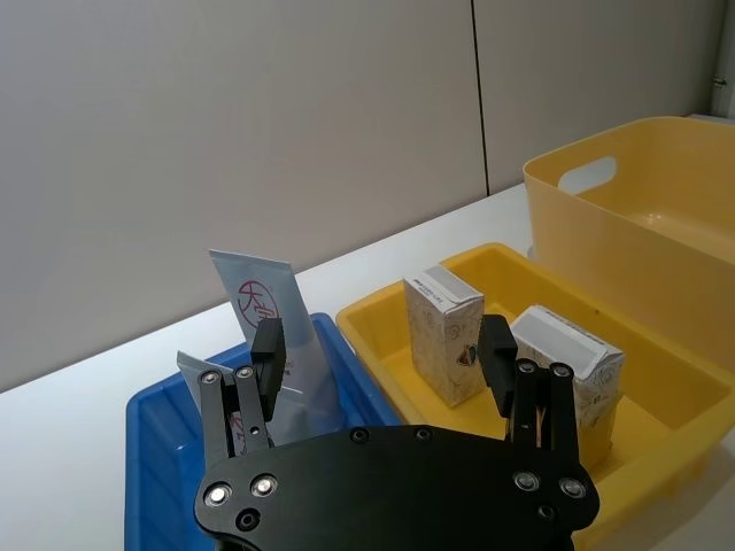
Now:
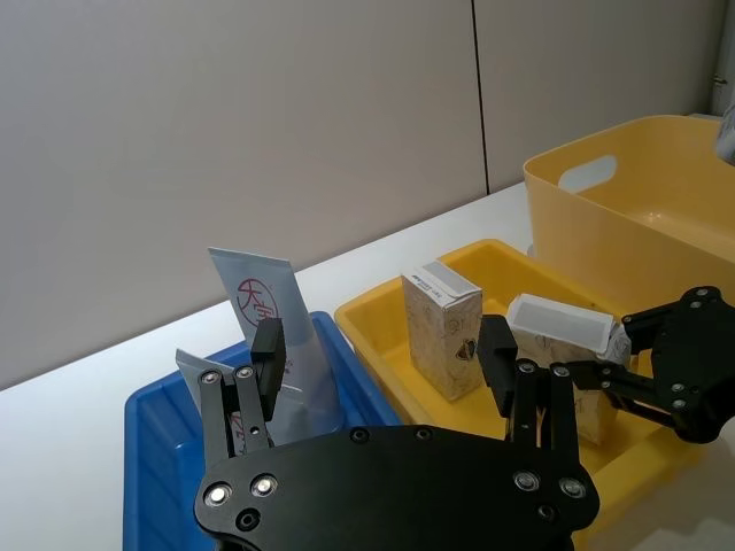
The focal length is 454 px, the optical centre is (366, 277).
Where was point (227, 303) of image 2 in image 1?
[228, 305]
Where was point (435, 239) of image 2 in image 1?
[436, 240]
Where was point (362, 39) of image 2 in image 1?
[362, 41]
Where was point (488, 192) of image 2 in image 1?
[488, 193]
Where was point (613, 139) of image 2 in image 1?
[614, 141]
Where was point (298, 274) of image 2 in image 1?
[298, 276]
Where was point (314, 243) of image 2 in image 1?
[314, 245]
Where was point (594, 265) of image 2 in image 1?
[594, 267]
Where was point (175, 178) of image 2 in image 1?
[176, 180]
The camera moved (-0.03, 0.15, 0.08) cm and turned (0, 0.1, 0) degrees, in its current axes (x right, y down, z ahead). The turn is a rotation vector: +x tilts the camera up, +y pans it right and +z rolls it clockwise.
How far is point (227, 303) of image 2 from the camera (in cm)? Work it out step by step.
Match in image 1: (228, 305)
Lens distortion: small
Corrected for the turn = (228, 305) rotated by (0, -0.1, 0) degrees = (227, 305)
Disparity in y = 305 - 303 = 2 px, too small to triangulate
Depth ≈ 57.4 cm
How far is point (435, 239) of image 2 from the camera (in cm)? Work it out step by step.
Match in image 1: (436, 240)
Lens distortion: small
Corrected for the turn = (436, 240) rotated by (0, -0.1, 0) degrees = (435, 240)
Disparity in y = 240 - 239 = 1 px, too small to triangulate
Depth ≈ 61.3 cm
